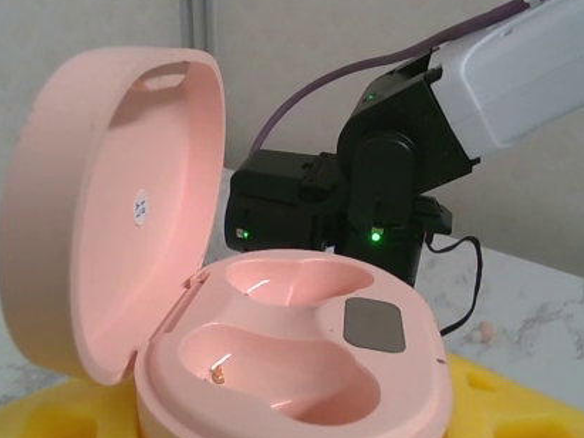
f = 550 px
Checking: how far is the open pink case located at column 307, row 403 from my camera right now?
~70mm

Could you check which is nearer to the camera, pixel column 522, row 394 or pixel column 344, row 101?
Pixel column 522, row 394

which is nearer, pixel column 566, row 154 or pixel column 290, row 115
Pixel column 566, row 154

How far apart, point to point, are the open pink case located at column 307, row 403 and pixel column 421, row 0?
~670mm

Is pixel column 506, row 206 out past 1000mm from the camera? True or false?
False

